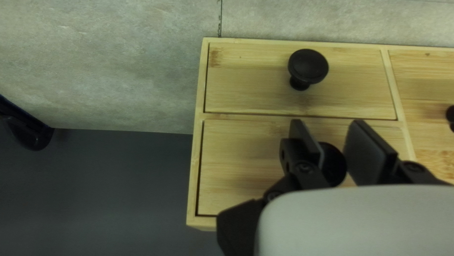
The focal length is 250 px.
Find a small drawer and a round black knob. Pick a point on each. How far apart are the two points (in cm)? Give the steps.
Small drawer: at (249, 89), depth ~ 20.2 cm
Round black knob: at (308, 63), depth ~ 18.9 cm
Difference across the image ~ 4.6 cm
Depth difference = 20.2 - 18.9 = 1.3 cm
Straight-line distance = sqrt(difference across the image**2 + depth difference**2) = sqrt(4.6**2 + 1.3**2) = 4.8 cm
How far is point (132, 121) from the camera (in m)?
0.43
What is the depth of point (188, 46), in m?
0.25
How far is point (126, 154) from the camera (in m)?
0.47
